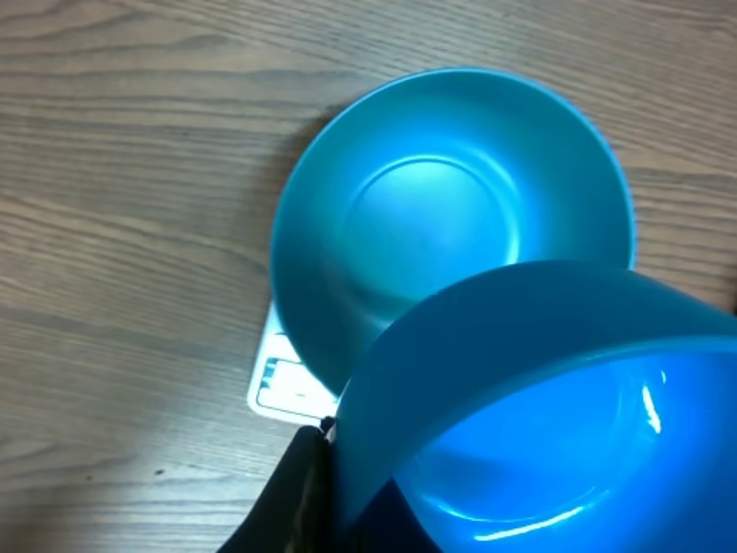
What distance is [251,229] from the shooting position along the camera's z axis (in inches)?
12.31

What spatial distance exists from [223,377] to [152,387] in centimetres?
4.8

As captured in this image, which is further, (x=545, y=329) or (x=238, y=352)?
(x=238, y=352)

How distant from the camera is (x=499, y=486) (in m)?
0.12

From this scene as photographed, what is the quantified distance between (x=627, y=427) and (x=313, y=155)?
15.6 cm

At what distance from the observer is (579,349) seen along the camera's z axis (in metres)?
0.07

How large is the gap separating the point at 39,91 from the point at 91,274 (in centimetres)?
11.1

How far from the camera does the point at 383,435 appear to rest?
72mm

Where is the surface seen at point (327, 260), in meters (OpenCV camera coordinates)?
(-0.023, -0.009, 0.277)

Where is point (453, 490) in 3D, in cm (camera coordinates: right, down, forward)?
(2.0, 5.0, 11.7)

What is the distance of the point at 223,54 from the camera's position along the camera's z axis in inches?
11.37

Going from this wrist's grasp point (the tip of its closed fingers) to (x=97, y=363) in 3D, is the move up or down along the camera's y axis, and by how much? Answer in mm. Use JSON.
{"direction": "down", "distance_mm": 23}

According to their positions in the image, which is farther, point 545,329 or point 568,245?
point 568,245

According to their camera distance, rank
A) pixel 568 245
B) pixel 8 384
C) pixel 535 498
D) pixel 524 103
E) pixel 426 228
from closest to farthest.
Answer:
pixel 535 498 → pixel 524 103 → pixel 568 245 → pixel 426 228 → pixel 8 384

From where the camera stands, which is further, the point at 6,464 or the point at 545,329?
the point at 6,464

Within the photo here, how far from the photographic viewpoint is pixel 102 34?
27.8cm

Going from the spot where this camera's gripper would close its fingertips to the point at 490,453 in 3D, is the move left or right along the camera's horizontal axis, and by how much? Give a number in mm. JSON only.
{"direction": "right", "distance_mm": 34}

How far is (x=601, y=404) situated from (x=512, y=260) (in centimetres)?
18.8

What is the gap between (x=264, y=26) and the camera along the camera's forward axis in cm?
28.9

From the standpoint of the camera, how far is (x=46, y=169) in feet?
0.95

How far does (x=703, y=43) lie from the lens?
32.5cm

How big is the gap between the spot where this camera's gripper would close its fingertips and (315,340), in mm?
156

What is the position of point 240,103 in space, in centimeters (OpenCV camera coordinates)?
(-7.7, -10.4, 29.6)

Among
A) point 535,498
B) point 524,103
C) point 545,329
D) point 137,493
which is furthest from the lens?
point 137,493

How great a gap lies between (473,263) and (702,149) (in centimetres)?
18.3

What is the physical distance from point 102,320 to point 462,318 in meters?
0.29

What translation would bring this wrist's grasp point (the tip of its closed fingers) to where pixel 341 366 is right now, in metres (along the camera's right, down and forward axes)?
(-0.008, 0.012, 0.160)
